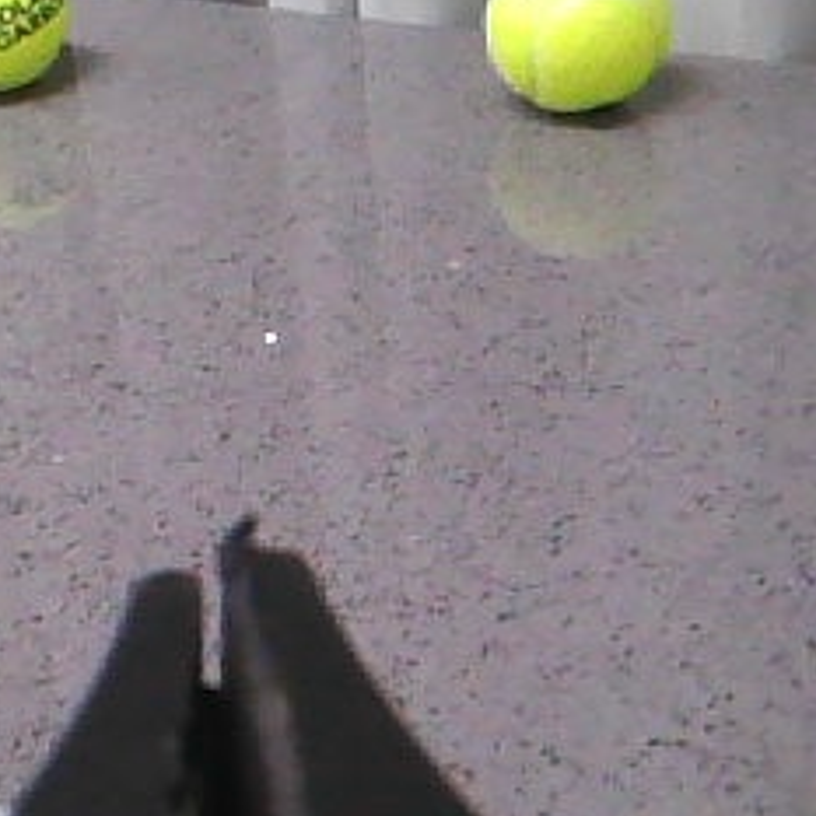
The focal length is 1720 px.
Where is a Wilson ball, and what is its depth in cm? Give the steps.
Position in the image: (579, 5)
Opposite edges: (485, 24), (670, 24)
Size in pixels = 670 − 485 = 185 px
Real size ≈ 6.9 cm
Distance from the camera = focal length × real size ÷ size in pixels = 1720 × 6.9 ÷ 185 = 64.2 cm
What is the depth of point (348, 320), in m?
0.556
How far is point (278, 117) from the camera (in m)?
0.702
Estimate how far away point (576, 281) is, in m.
0.564
